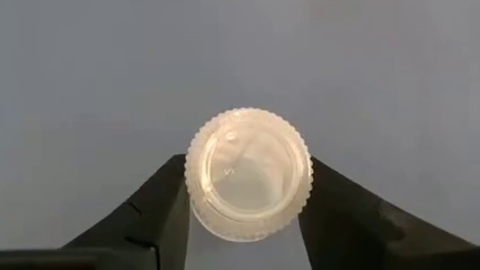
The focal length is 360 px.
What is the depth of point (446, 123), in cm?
15.0
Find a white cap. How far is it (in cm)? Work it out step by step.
Location: (247, 164)
Opposite edges: (185, 175), (311, 175)
Apparent size = 311 - 185 = 126 px
True size ≈ 3.1 cm
Distance from the camera = focal length × true size / apparent size = 360 × 3.1 / 126 = 8.9 cm
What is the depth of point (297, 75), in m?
0.16
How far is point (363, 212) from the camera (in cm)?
7.0
